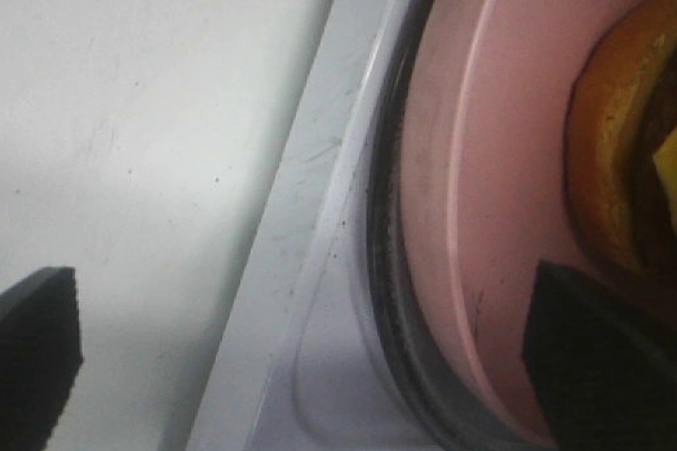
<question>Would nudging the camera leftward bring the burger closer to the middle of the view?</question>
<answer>No</answer>
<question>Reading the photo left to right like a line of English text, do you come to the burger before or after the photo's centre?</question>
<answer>After</answer>
